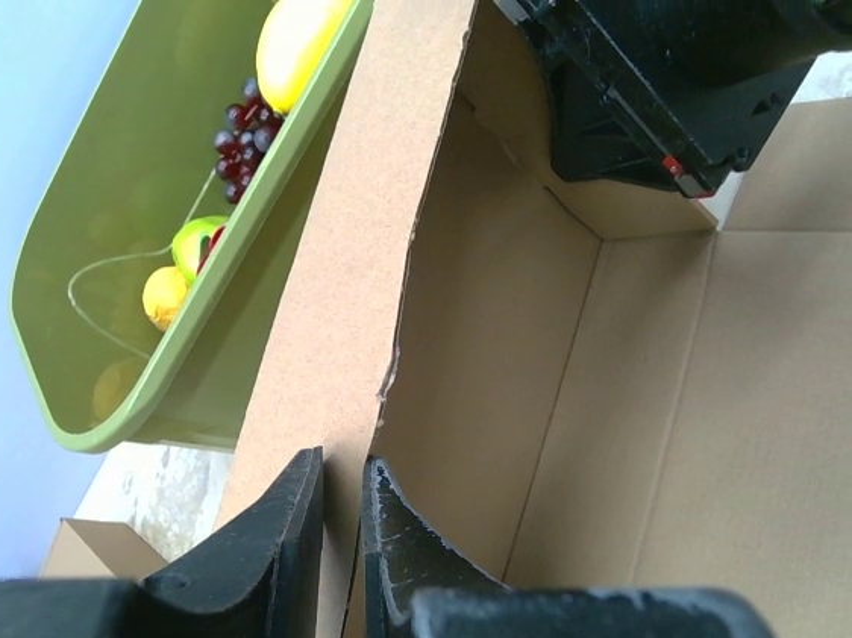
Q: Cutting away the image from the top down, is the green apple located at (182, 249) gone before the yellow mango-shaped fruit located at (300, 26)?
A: No.
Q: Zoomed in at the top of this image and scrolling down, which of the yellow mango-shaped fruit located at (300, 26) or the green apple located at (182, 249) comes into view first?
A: The yellow mango-shaped fruit.
